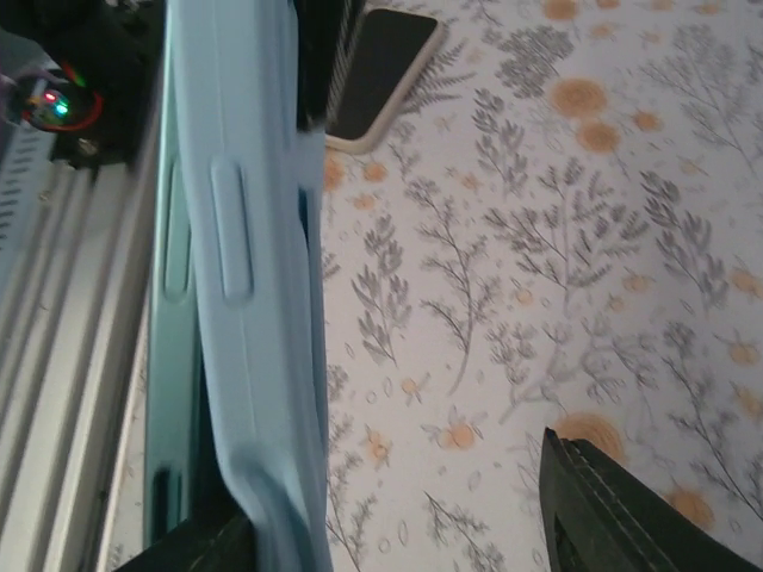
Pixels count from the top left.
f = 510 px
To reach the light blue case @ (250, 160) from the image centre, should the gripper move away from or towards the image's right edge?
Away from.
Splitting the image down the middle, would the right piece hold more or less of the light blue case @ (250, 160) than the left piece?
Less.
